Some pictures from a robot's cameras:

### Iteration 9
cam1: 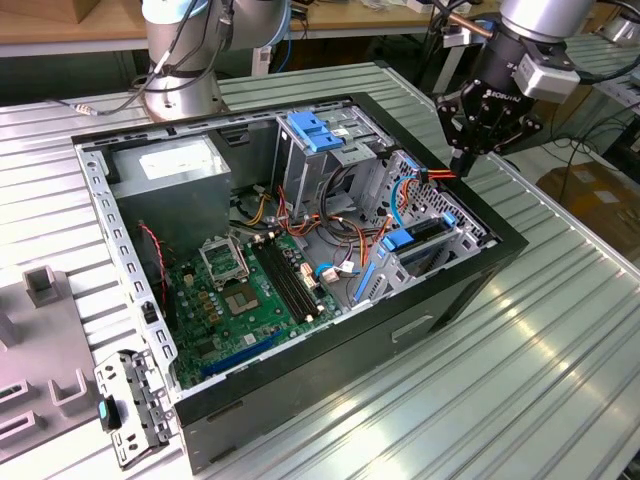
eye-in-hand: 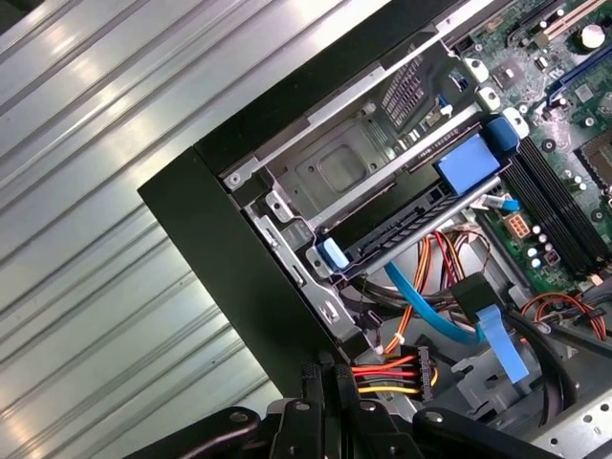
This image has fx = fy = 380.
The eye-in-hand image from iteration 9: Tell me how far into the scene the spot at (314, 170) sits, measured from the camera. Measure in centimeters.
35 cm
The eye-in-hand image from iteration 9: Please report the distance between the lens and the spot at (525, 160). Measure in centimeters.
33 cm

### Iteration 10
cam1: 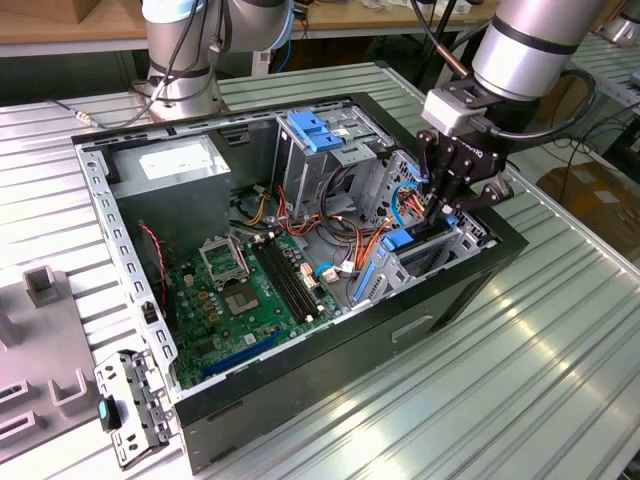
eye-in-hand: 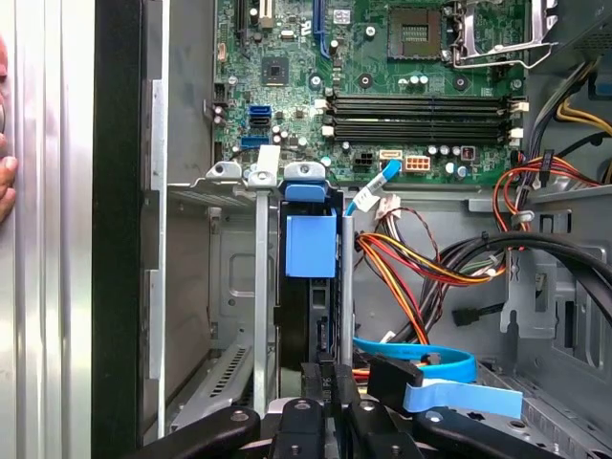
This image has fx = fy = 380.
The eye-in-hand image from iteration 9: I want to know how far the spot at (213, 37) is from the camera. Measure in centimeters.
36 cm
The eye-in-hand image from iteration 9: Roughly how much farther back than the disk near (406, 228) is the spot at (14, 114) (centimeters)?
16 cm
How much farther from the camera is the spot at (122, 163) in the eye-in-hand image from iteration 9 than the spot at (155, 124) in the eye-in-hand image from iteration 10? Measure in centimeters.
21 cm
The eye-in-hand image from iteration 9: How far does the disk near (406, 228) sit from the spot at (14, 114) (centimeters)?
39 cm
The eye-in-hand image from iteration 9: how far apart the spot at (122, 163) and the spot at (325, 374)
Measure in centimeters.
32 cm
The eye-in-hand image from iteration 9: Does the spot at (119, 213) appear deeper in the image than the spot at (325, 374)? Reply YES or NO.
YES
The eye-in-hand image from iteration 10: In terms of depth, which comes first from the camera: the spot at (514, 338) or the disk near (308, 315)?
the disk near (308, 315)
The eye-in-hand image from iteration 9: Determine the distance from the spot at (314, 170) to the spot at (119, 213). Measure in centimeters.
19 cm
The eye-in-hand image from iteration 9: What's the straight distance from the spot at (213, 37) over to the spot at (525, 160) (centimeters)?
31 cm
